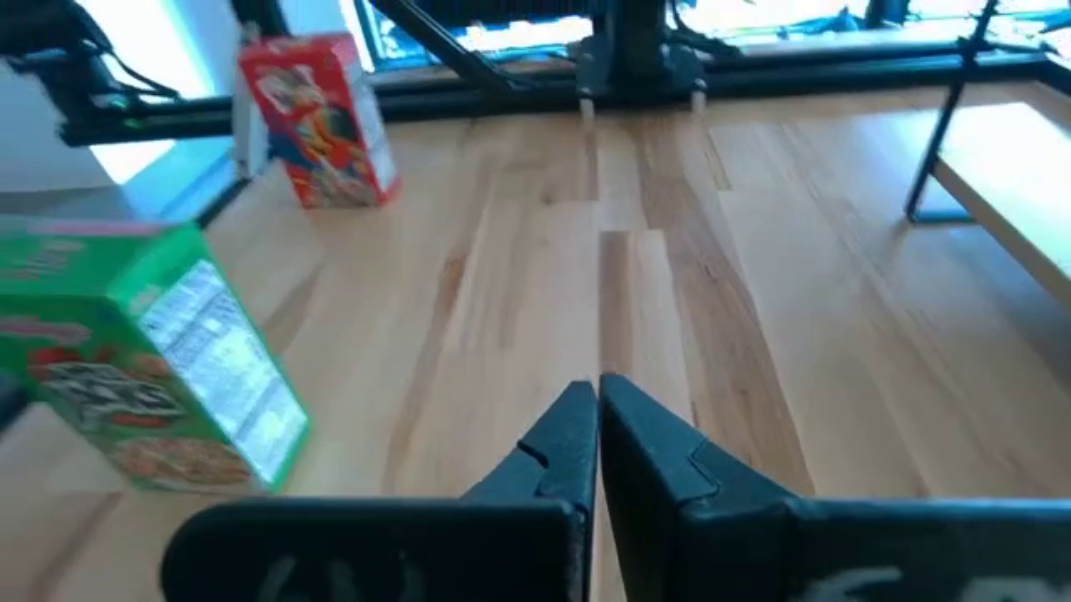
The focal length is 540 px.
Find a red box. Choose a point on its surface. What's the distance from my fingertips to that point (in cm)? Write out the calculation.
Where the fingertips would meet: pixel (598, 394), depth ≈ 10.9 cm
Red box: pixel (307, 77), depth ≈ 37.3 cm
Ahead = object depth − fingertip depth = 37.3 − 10.9 = 26.4 cm
Right of the fingertips ≈ -17.5 cm
Down from the fingertips ≈ -17.4 cm
Total distance = √(ahead² + right² + down²) = √(26.4² + (-17.5)² + (-17.4)²) = 36.1 cm
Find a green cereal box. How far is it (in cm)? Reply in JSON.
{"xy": [131, 345], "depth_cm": 17.8}
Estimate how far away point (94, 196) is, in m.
2.569
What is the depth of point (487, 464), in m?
0.245
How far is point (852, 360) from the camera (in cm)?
26.9
